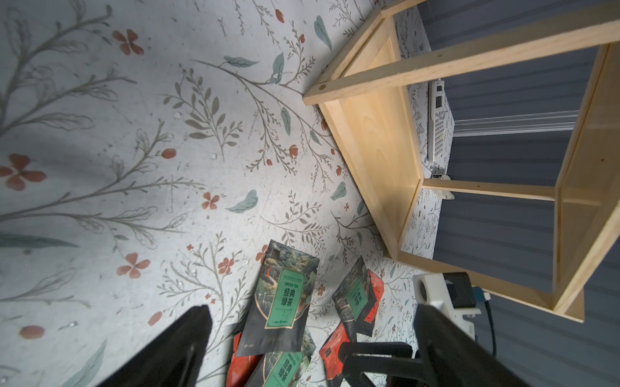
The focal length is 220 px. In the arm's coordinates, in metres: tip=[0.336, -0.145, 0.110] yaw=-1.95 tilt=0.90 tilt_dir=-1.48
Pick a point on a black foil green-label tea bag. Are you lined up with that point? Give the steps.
Black foil green-label tea bag: pixel (287, 276)
Where the gripper would land if it went straight down: (209, 256)
Error right in the picture ≈ 0.072 m
Error up in the picture ≈ -0.039 m
Picture right, in the arm's axes = (cos(yaw), sin(yaw)) = (cos(-1.95), sin(-1.95)) = (-0.370, -0.929)
Picture up, in the arm's axes = (-sin(yaw), cos(yaw)) = (0.929, -0.370)
Move = error right * picture right + error up * picture up = 0.072 * (-0.370, -0.929) + (-0.039) * (0.929, -0.370) = (-0.063, -0.052) m
New position = tip + move = (0.336, -0.145) + (-0.063, -0.052) = (0.273, -0.197) m
Distance to move = sqrt((-0.063)^2 + (-0.052)^2) = 0.082 m
Lined up (within 0.02 m)? 0.082 >= 0.02, so no
